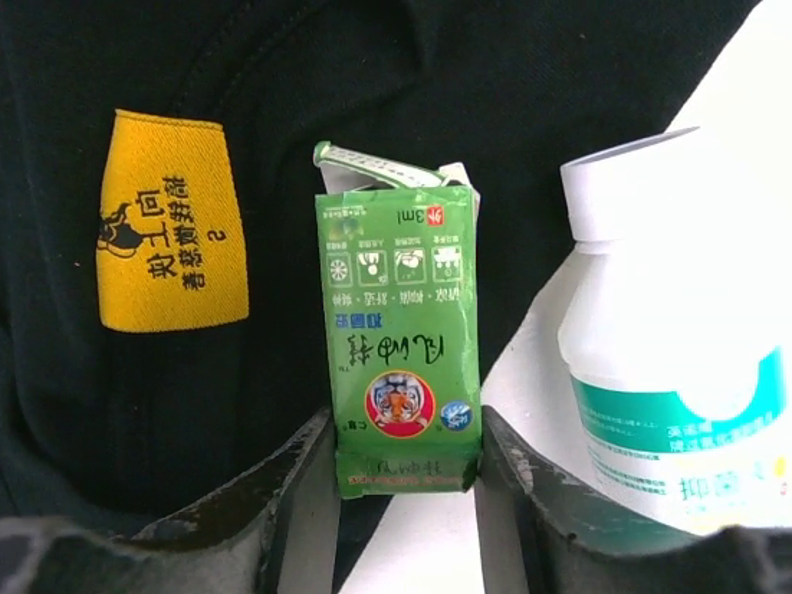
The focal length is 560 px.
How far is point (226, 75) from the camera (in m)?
0.11
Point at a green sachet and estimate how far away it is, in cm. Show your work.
Location: (398, 240)
Edge pixels: (395, 162), (404, 492)
Size in pixels = √((404 - 395)² + (492 - 162)²) = 330 px
Real size ≈ 7.1 cm
Distance = focal length · real size / size in pixels = 560 · 7.1 / 330 = 12.0 cm
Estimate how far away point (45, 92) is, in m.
0.10
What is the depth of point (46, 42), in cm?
9.6
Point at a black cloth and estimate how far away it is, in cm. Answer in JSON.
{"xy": [69, 420], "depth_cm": 13.1}
